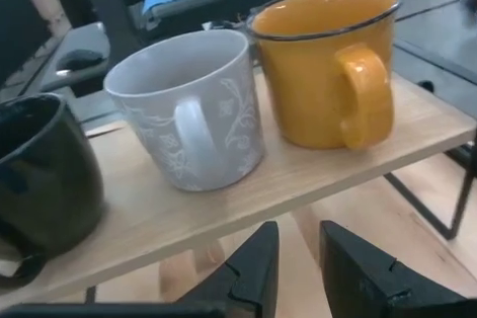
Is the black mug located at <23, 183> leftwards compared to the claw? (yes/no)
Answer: Yes.
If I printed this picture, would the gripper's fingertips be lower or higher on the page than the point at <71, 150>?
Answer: Lower.
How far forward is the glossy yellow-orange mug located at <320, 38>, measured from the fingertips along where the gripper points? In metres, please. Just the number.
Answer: 0.117
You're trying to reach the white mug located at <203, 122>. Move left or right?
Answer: left
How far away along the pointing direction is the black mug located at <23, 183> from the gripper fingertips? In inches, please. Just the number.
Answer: 3.1
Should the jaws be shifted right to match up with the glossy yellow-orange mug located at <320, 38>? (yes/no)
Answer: Yes.
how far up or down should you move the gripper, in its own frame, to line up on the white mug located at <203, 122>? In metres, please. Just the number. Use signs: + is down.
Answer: -0.021
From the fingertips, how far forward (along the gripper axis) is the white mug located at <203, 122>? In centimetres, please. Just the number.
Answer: 7.7
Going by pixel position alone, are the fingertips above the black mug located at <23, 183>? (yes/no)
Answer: No.
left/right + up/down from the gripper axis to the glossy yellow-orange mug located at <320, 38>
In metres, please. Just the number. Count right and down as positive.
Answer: 0.022, -0.064
